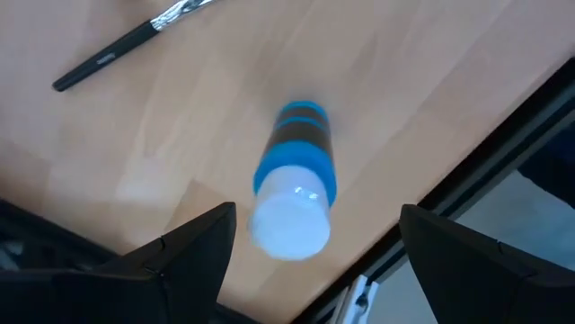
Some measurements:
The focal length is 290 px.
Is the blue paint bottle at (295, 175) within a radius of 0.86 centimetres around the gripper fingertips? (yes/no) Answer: No
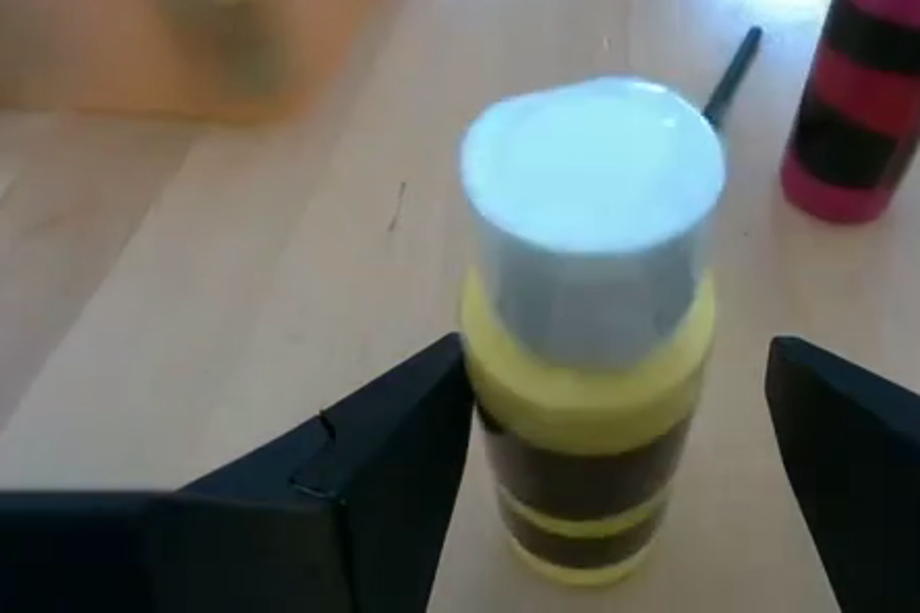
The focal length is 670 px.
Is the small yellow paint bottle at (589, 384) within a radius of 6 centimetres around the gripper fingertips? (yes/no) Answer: Yes
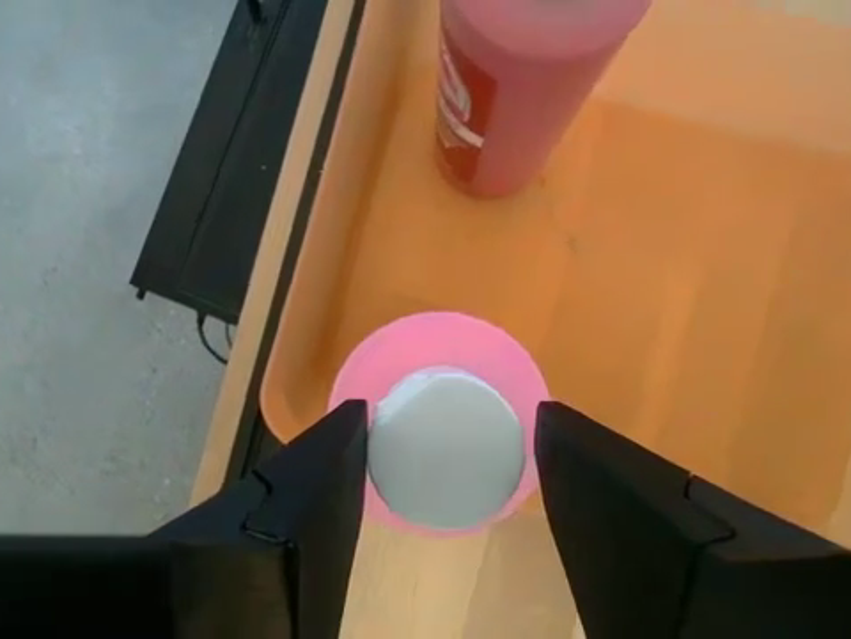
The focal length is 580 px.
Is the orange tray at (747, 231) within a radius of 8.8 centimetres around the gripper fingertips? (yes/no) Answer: No
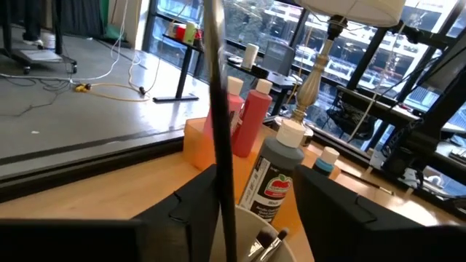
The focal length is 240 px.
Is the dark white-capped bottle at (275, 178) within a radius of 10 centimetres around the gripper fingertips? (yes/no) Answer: No
